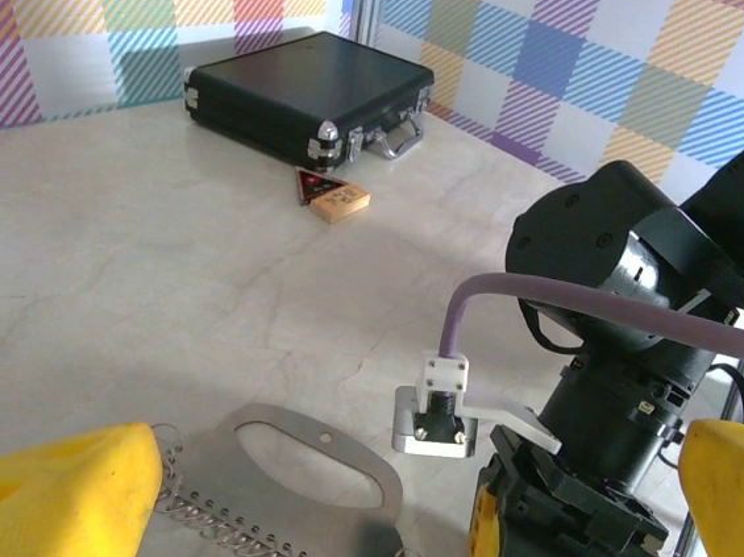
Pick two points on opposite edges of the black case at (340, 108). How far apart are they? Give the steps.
Physical size ≈ 27.7 cm
Endpoints: (212, 63), (420, 136)
Size in pixels = sqrt((420 - 212)^2 + (136 - 63)^2) = 220 px
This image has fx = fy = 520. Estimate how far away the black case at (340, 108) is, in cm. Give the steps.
Distance = focal length * physical size / size in pixels = 520 * 27.7 / 220 = 65.5 cm
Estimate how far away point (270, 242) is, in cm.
48.2
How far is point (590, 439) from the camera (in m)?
0.23
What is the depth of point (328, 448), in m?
0.33
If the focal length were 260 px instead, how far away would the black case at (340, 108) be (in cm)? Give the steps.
Distance = focal length * physical size / size in pixels = 260 * 27.7 / 220 = 32.7 cm
